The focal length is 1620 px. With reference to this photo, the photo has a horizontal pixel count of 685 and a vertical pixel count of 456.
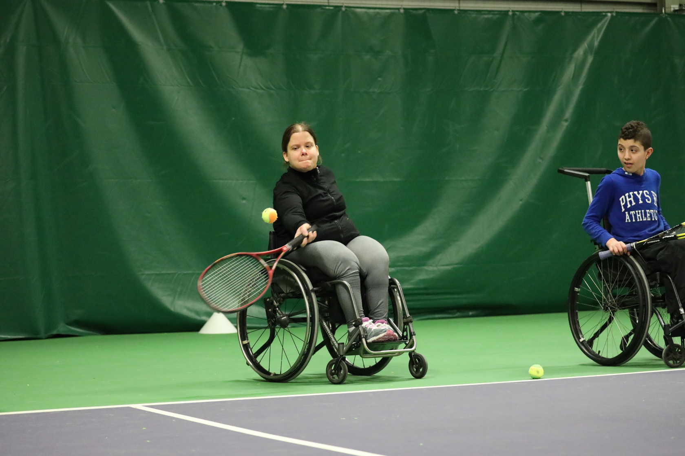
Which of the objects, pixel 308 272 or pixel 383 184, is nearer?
pixel 308 272

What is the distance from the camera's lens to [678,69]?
11.3 m

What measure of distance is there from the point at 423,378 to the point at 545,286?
485 centimetres

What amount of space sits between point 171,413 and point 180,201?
4977mm

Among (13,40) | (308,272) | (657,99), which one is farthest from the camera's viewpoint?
(657,99)

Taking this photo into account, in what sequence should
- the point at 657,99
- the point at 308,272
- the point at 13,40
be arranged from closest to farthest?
the point at 308,272 → the point at 13,40 → the point at 657,99

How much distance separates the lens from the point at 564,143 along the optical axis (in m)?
11.0

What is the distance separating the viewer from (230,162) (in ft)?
32.8

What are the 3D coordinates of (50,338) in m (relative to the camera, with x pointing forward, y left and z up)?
(9.48, 1.71, -0.65)

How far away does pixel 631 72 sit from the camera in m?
11.2

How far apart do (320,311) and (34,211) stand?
3.52 metres

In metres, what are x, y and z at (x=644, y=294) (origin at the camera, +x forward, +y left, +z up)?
(6.25, -1.16, -0.26)

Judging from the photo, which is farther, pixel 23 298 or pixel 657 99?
pixel 657 99

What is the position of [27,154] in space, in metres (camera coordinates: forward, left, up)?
(9.33, 1.81, 0.42)

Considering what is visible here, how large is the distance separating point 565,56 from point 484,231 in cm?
134

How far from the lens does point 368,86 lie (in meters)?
10.4

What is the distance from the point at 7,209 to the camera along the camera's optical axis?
9.31m

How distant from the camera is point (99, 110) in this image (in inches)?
377

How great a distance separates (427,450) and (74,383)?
287 cm

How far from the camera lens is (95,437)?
4345 mm

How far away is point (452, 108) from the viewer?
423 inches

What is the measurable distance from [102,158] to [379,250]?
369cm

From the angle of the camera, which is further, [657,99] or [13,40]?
[657,99]
